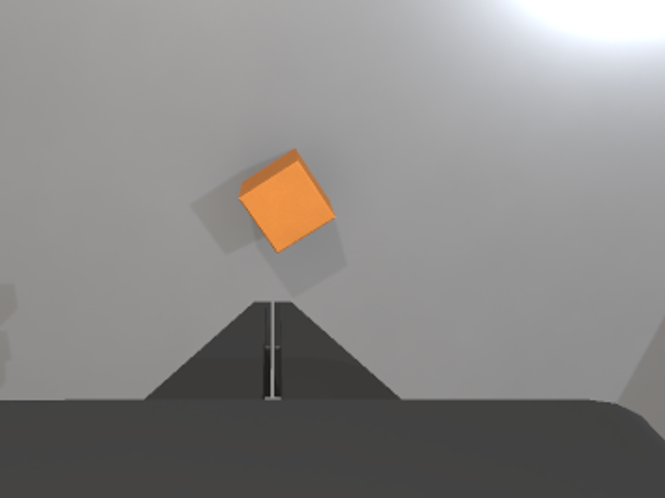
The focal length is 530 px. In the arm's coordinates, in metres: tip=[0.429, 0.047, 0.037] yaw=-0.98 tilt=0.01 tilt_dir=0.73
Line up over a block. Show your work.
Block: pixel (286, 202)
Spot straight below the gripper: (272, 195)
Offset right in the image ≈ 0.007 m
Offset up in the image ≈ -0.004 m
Image right, in the arm's axes = (cos(yaw), sin(yaw)) = (cos(-0.98), sin(-0.98)) = (0.557, -0.830)
Image up, in the arm's axes = (-sin(yaw), cos(yaw)) = (0.830, 0.557)
Move = offset right · image right + offset up · image up = 0.007 · (0.557, -0.830) + (-0.004) · (0.830, 0.557) = (0.001, -0.008) m
Target = tip + move = (0.429, 0.047) + (0.001, -0.008) = (0.430, 0.039) m
Distance to move = √(0.001² + (-0.008)²) = 0.008 m
Lined up already (within 0.02 m)? 0.008 < 0.02, so yes
